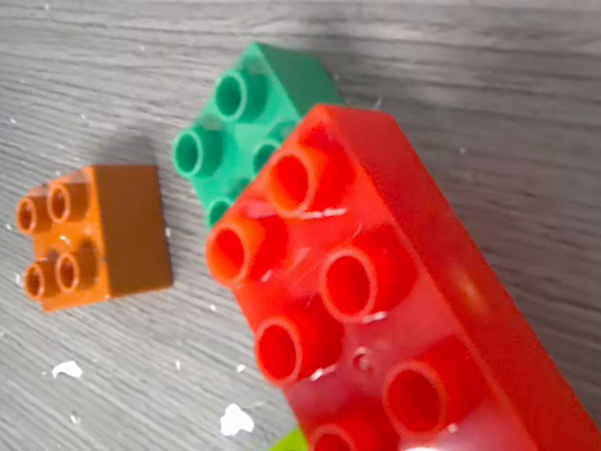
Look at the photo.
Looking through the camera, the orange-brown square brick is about 15.9 centimeters away.
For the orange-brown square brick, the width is 3.6 centimeters.
